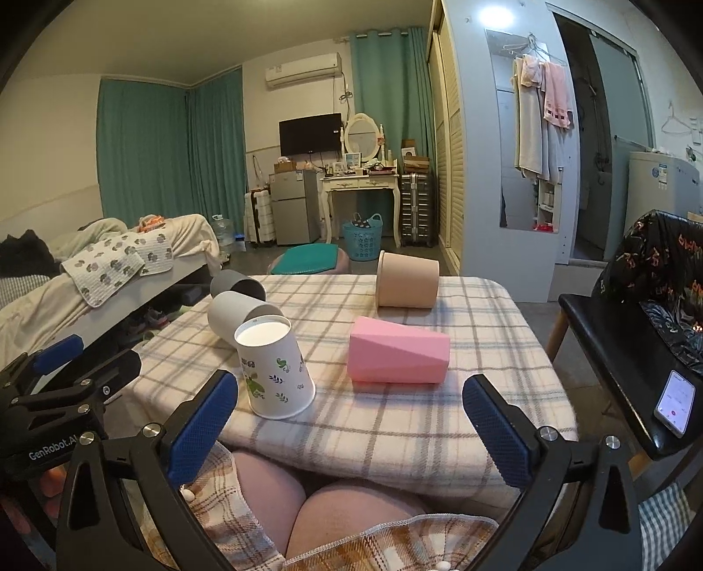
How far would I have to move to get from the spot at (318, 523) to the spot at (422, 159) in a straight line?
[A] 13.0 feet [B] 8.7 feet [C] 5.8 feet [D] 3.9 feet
B
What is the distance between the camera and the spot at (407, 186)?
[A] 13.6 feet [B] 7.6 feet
B
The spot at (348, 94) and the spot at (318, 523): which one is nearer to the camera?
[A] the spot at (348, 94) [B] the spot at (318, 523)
B
